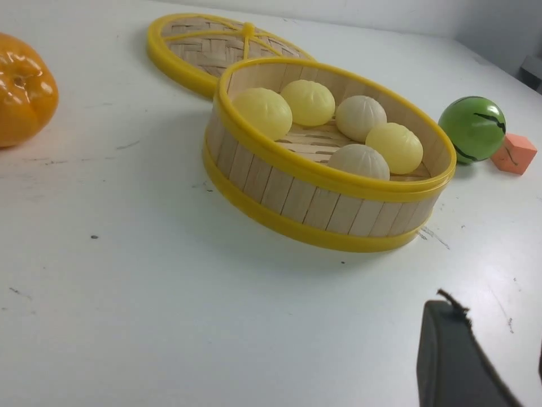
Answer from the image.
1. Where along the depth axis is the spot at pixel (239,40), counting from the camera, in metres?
0.609 m.
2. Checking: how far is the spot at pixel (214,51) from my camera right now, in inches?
23.1 in.
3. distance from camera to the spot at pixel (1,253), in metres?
0.313 m.
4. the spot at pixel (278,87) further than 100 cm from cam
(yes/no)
No.
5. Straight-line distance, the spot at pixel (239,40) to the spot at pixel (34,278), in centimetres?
39.7 cm.
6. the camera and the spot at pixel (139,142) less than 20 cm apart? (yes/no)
No.
